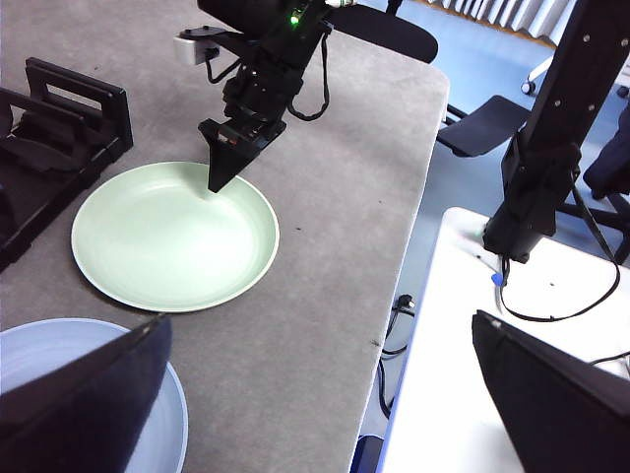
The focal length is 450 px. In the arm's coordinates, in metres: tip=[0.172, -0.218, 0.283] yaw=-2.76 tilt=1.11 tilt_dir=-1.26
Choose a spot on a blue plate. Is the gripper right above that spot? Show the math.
Blue plate: at (38, 341)
Spot straight below the gripper: below the picture
Error right in the picture ≈ -0.198 m
Error up in the picture ≈ 0.116 m
Picture right, in the arm's axes = (cos(yaw), sin(yaw)) = (cos(-2.76), sin(-2.76)) = (-0.928, -0.372)
Picture up, in the arm's axes = (-sin(yaw), cos(yaw)) = (0.372, -0.928)
Move = error right × picture right + error up × picture up = -0.198 × (-0.928, -0.372) + 0.116 × (0.372, -0.928) = (0.227, -0.034) m
New position = tip + move = (0.172, -0.218) + (0.227, -0.034) = (0.399, -0.252) m
Distance to move = √(0.227² + (-0.034)²) = 0.230 m
Lined up (within 0.02 m)? 0.230 ≥ 0.02, so no
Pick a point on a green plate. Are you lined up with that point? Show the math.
Green plate: at (167, 245)
Spot straight below the gripper: below the picture
Error right in the picture ≈ -0.126 m
Error up in the picture ≈ 0.242 m
Picture right, in the arm's axes = (cos(yaw), sin(yaw)) = (cos(-2.76), sin(-2.76)) = (-0.928, -0.372)
Picture up, in the arm's axes = (-sin(yaw), cos(yaw)) = (0.372, -0.928)
Move = error right × picture right + error up × picture up = -0.126 × (-0.928, -0.372) + 0.242 × (0.372, -0.928) = (0.207, -0.178) m
New position = tip + move = (0.172, -0.218) + (0.207, -0.178) = (0.379, -0.396) m
Distance to move = √(0.207² + (-0.178)²) = 0.273 m
Lined up (within 0.02 m)? 0.273 ≥ 0.02, so no
